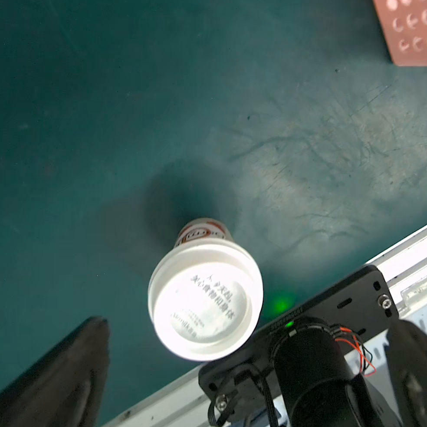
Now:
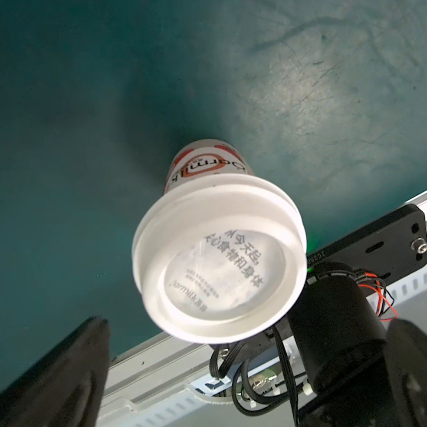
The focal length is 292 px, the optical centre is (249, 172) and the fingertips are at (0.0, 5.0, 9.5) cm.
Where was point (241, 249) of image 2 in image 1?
[218, 290]
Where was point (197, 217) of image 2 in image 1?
[186, 265]
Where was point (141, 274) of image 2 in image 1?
[150, 303]
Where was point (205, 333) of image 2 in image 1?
[196, 352]
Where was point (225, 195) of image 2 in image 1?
[203, 250]
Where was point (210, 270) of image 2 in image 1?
[198, 306]
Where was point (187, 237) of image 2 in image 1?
[179, 279]
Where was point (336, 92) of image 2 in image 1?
[291, 182]
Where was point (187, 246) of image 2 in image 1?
[181, 286]
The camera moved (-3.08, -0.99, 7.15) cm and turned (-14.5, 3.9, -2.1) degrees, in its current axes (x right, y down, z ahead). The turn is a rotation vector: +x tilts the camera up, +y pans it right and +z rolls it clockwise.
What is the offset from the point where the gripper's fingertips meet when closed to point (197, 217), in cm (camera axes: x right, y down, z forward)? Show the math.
Match in image 1: (186, 265)
Lens distortion: small, but non-square pixels can throw off triangulation
Depth ≈ 9.1 cm
Right of the camera = (x - centre x) × depth / focal length = (197 - 249) × 9.1 / 292 = -1.6 cm
Down from the camera = (y - centre y) × depth / focal length = (217 - 172) × 9.1 / 292 = 1.4 cm
From the fingertips = (right, down, depth) - fingertips = (-1.6, 1.4, 9.1) - (0.0, 5.0, 9.5) = (-1.6, -3.6, -0.4) cm
Between the fingers? no
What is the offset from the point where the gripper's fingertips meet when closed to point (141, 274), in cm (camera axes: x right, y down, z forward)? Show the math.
Match in image 1: (150, 303)
Lens distortion: small, but non-square pixels can throw off triangulation
Depth ≈ 9.7 cm
Right of the camera ≈ -3.6 cm
Down from the camera ≈ 3.2 cm
From the fingertips = (right, down, depth) - fingertips = (-3.6, 3.2, 9.7) - (0.0, 5.0, 9.5) = (-3.6, -1.8, 0.2) cm
Between the fingers? maybe
